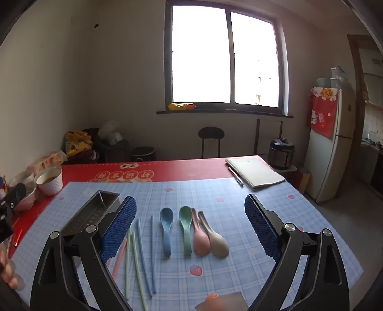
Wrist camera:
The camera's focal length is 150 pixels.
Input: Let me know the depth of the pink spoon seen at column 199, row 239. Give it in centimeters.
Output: 29.6
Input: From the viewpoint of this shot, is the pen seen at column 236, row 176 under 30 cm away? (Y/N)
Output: N
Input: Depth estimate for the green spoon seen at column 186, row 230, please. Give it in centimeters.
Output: 32.3
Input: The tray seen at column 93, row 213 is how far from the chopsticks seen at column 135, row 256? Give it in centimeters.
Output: 22.3
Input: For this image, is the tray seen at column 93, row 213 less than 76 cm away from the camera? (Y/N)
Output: Y
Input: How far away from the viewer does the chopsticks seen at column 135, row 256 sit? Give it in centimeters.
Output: 25.8
